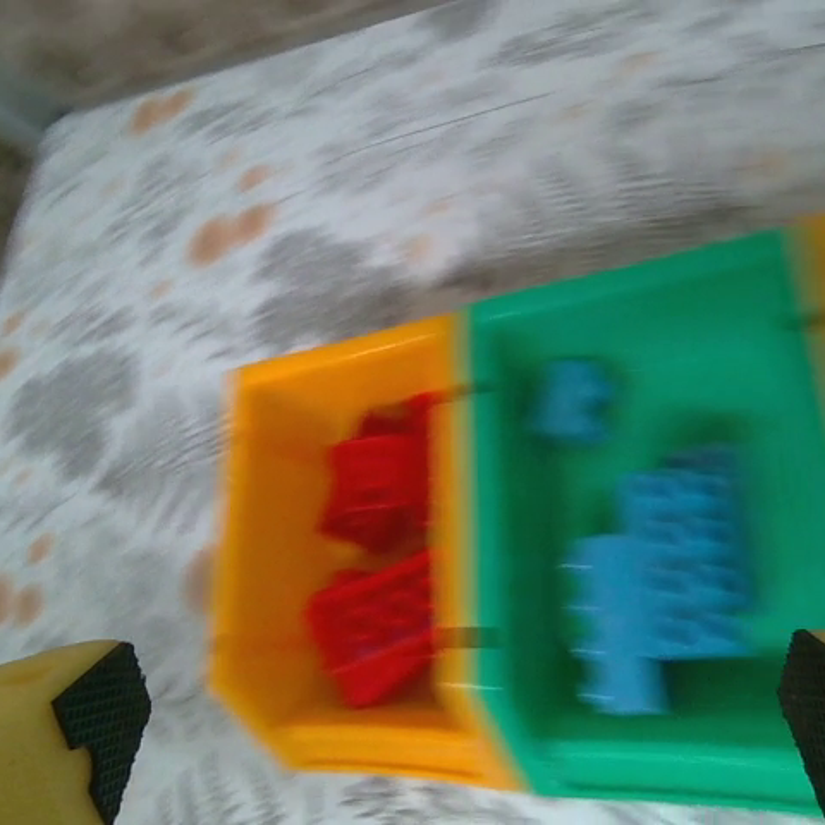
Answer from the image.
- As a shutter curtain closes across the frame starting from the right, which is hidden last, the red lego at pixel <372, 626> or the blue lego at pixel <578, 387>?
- The red lego
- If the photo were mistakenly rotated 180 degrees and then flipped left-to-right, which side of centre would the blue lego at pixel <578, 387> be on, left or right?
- Right
